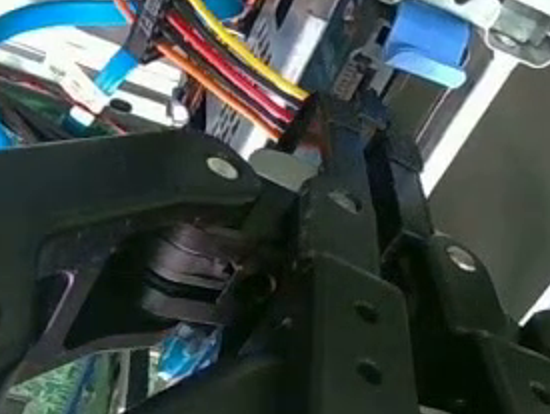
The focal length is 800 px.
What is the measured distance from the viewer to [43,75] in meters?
0.304

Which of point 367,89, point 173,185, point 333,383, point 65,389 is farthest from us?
point 65,389

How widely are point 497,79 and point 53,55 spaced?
0.154 metres

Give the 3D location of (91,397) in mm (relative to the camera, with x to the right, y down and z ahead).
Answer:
(-86, 89, 376)

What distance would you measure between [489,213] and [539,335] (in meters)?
0.144

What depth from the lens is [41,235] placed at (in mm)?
83

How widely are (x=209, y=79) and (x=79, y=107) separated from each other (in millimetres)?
117

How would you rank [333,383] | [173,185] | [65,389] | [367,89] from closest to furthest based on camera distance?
[333,383]
[173,185]
[367,89]
[65,389]

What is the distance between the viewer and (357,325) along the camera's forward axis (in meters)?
0.089

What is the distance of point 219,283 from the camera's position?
0.118 m

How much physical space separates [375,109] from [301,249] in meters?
0.070

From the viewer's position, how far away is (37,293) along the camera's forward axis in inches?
3.03

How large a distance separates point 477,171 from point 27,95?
0.162m

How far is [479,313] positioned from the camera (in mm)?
112

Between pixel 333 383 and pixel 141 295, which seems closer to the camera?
pixel 333 383

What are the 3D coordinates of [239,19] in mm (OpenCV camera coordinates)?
(-10, -52, 220)

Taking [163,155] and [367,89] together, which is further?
[367,89]

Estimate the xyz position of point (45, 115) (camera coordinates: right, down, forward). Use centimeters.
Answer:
(-8.1, -3.2, 28.1)

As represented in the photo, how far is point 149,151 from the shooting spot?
10.5 centimetres

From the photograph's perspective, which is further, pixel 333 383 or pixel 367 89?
pixel 367 89

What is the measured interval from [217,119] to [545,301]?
0.100m

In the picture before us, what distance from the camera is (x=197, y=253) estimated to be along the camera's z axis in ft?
0.370

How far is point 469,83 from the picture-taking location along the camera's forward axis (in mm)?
169
